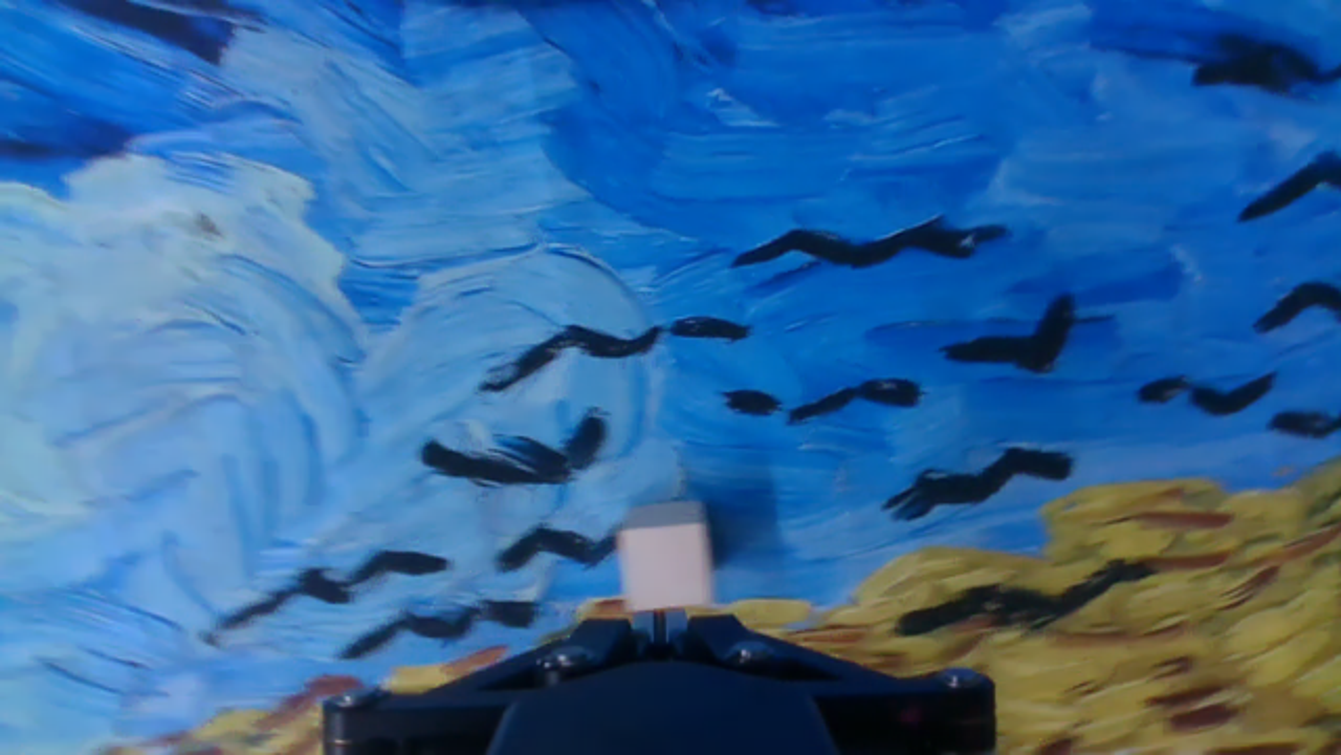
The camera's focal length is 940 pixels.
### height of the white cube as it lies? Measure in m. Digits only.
0.030

